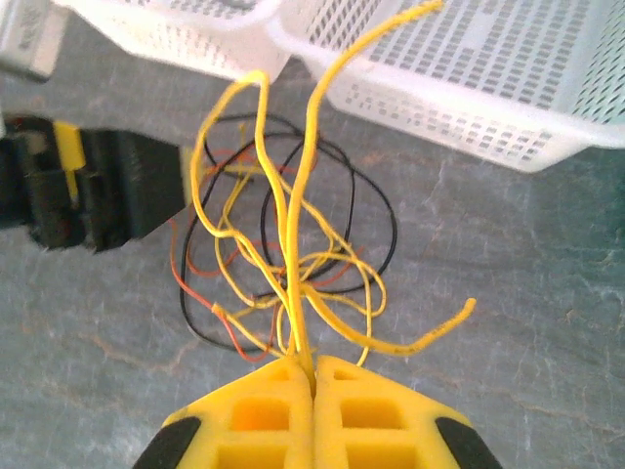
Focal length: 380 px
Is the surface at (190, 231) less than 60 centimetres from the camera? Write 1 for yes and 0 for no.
1
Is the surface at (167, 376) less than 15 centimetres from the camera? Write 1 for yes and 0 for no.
0
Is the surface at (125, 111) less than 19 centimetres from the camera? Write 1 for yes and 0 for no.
0
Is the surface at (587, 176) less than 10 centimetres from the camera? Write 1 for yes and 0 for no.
0
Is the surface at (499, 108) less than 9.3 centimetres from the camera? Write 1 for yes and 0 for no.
0
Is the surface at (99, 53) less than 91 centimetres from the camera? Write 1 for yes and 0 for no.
1
